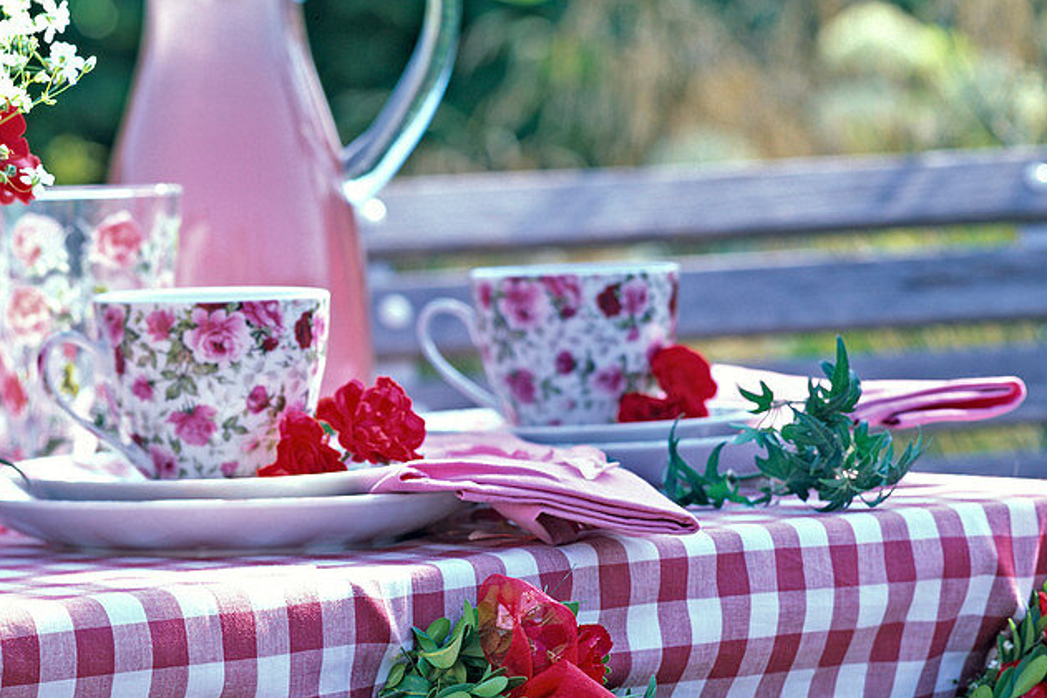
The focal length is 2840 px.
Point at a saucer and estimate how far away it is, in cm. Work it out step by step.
Location: (143, 488)
Edges: (7, 478), (372, 484)
Size in pixels = √((372 − 7)² + (484 − 478)²) = 365 px
Real size ≈ 14.5 cm
Distance = focal length × real size ÷ size in pixels = 2840 × 14.5 ÷ 365 = 112.8 cm
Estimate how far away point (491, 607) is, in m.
1.017
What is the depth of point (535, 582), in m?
1.049
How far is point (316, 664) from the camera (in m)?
1.007
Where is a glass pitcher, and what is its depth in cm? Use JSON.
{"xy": [262, 63], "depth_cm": 133.2}
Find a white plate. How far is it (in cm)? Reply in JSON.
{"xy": [218, 519], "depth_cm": 107.9}
